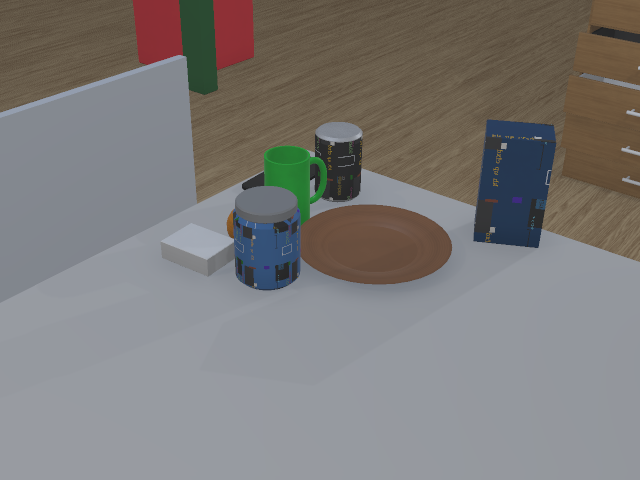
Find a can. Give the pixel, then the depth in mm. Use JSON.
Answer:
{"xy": [339, 160], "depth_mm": 1265}

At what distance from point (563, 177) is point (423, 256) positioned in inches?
75.21

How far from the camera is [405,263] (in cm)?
114.2

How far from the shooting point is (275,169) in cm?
116.9

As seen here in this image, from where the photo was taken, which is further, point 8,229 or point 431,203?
point 8,229

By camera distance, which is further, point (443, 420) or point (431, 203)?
point (431, 203)

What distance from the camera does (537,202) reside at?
1154 mm

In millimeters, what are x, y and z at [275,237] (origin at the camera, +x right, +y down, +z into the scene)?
(-56, -3, 1042)

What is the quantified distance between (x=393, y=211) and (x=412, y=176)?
1668 millimetres

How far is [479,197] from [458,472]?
0.467m

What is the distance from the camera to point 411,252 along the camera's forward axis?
3.832 feet

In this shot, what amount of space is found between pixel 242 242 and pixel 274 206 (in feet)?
0.208

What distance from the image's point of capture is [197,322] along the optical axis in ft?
3.359

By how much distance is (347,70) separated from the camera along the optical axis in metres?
3.876

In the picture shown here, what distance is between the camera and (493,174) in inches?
45.11

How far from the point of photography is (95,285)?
3.585 ft

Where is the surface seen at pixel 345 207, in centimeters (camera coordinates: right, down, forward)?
(3.9, -5.0, 125.9)

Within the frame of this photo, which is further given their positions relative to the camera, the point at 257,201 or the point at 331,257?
the point at 331,257
